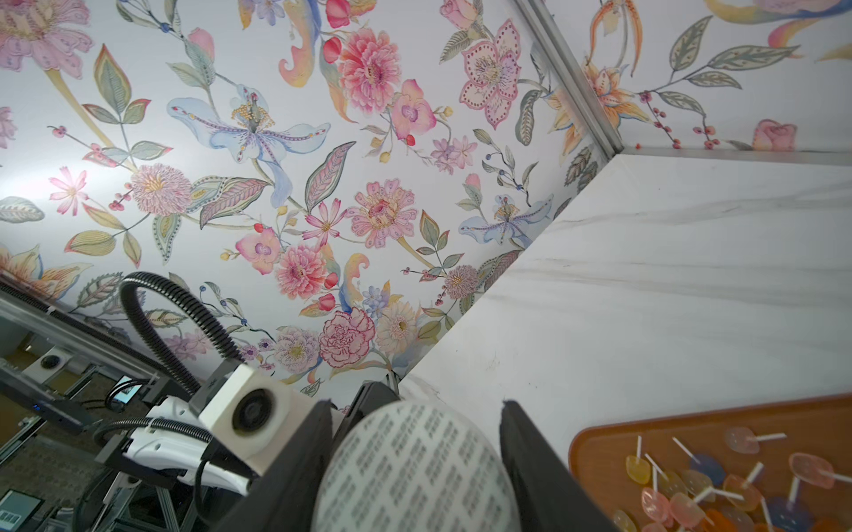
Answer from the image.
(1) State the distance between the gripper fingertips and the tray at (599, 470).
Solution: 14.6 inches
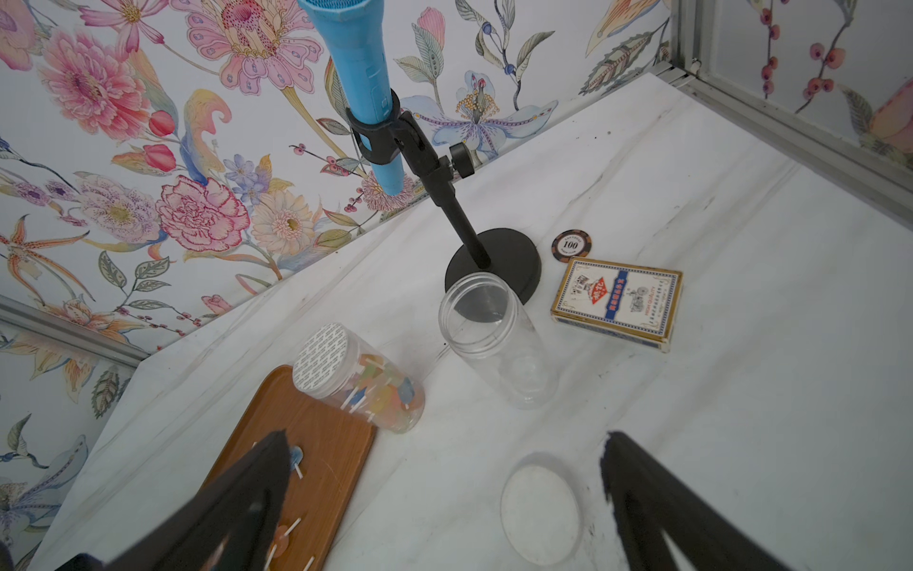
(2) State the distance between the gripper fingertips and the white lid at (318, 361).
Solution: 7.1 inches
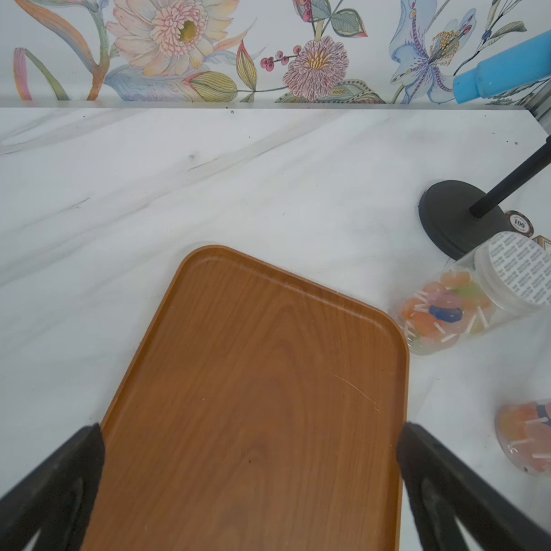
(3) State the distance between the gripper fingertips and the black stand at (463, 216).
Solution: 14.9 inches
